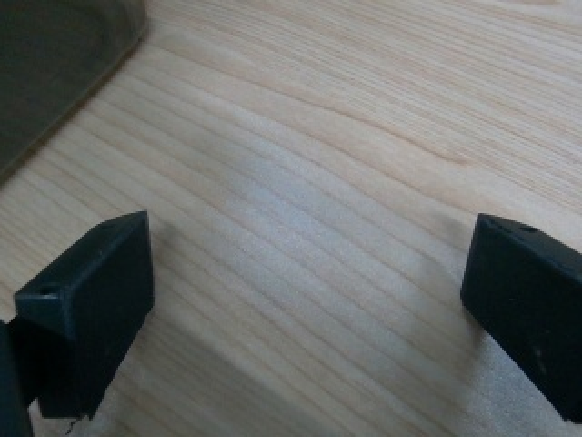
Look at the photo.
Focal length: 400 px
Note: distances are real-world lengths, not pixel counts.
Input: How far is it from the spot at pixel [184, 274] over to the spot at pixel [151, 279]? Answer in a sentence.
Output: The spot at pixel [151, 279] lies at a distance from the spot at pixel [184, 274] of about 9 millimetres.
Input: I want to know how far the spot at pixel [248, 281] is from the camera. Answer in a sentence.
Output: The distance between the lens and the spot at pixel [248, 281] is 103 millimetres.
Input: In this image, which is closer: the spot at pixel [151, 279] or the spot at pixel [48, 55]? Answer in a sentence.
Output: Depth-wise, of the spot at pixel [151, 279] and the spot at pixel [48, 55], the nearer is the spot at pixel [151, 279].
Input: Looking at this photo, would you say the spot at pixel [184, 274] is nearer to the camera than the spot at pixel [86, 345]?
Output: No.
